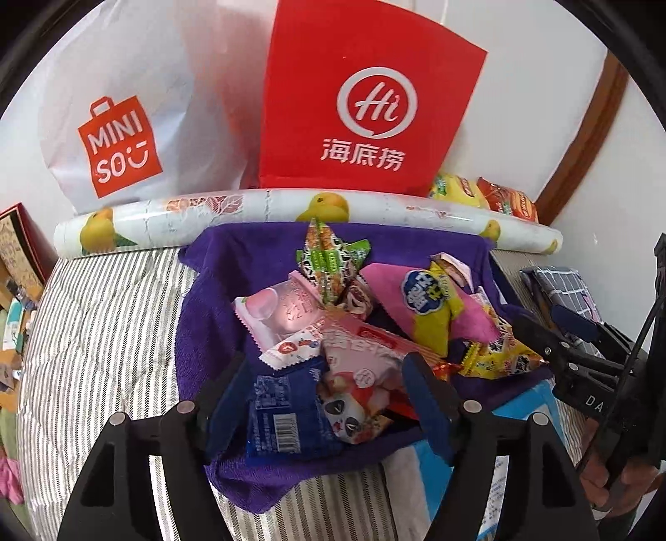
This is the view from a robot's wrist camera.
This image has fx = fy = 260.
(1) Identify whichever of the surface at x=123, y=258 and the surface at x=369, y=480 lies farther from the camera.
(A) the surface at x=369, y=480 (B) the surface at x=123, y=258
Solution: (B)
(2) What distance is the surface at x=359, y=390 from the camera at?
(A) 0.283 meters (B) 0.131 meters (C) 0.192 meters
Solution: (B)
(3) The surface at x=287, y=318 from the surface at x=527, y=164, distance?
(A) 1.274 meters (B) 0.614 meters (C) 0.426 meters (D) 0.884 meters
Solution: (B)
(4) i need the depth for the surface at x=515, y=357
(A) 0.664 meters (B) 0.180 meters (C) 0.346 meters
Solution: (B)
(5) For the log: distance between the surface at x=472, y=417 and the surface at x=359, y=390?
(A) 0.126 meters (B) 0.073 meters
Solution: (B)
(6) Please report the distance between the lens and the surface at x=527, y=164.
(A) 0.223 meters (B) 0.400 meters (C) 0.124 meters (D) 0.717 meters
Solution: (B)
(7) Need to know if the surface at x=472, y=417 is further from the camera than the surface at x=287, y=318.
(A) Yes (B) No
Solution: (B)
